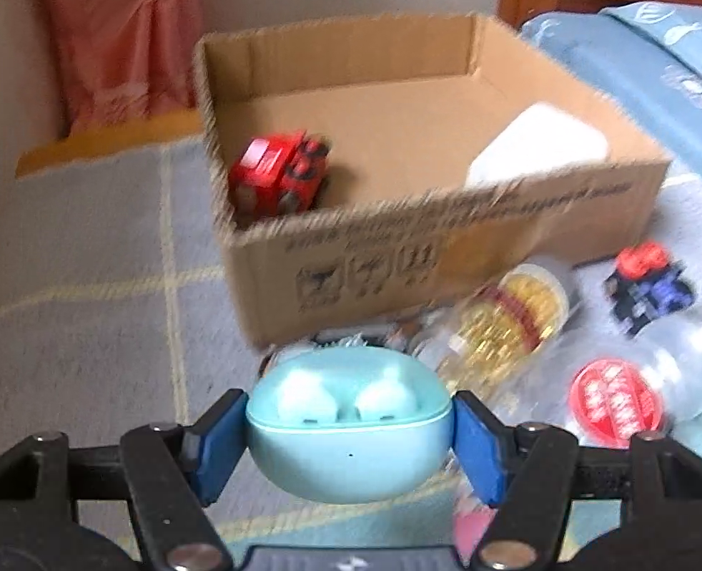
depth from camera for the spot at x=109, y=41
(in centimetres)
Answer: 67.9 cm
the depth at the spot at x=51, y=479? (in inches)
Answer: 3.0 in
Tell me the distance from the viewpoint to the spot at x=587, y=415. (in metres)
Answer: 0.197 m
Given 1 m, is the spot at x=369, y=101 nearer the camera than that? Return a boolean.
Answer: true
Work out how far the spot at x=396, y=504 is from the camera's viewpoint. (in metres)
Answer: 0.212 m
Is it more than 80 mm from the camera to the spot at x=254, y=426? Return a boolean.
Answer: true
